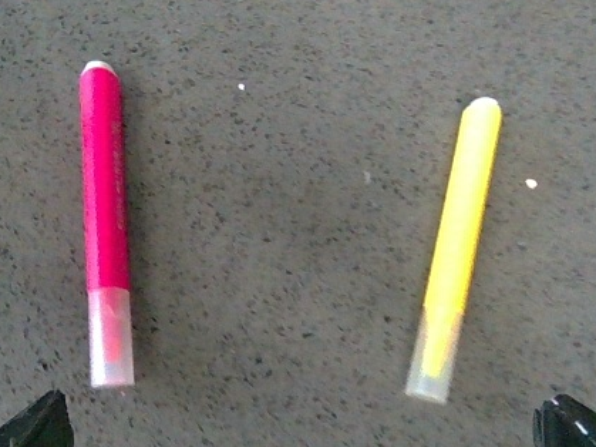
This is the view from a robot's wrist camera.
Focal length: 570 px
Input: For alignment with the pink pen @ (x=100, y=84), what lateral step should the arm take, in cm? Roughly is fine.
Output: left: 7 cm
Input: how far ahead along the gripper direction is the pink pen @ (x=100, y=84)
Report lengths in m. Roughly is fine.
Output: 0.16 m
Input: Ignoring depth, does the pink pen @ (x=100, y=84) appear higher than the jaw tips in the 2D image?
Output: yes
